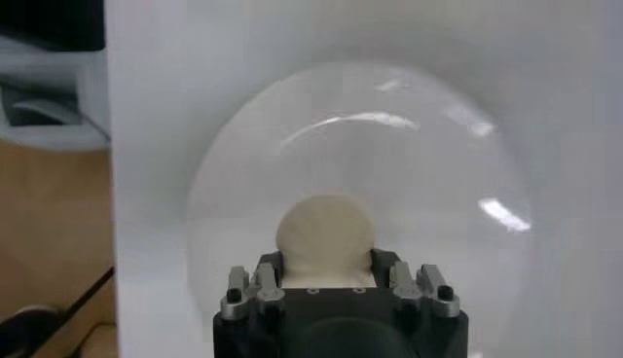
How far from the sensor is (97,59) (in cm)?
73.1

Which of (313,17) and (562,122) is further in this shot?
(562,122)

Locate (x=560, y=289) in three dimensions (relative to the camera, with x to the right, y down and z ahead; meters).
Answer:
(0.263, 0.112, 0.339)

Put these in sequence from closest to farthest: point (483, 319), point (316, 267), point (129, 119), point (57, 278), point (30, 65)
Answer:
point (316, 267) → point (129, 119) → point (483, 319) → point (30, 65) → point (57, 278)

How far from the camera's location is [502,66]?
1.039ft

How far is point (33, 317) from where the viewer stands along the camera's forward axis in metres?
0.945

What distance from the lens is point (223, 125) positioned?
0.953ft

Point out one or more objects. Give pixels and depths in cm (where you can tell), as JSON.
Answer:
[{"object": "plate", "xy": [438, 146], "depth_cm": 29.9}, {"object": "baozi", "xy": [326, 229]}]

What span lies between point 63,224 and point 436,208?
1105mm

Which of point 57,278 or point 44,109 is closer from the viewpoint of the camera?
point 44,109

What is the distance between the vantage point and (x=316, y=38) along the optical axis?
0.970 ft

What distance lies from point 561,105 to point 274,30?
29.9 centimetres

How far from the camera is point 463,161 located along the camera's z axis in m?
0.301

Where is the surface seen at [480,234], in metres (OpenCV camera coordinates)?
(0.161, 0.049, 0.310)

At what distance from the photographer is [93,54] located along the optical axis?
2.384 ft

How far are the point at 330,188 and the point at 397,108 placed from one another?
0.094 m

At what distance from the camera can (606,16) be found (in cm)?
32.7

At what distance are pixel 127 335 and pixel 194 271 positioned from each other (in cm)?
9.0
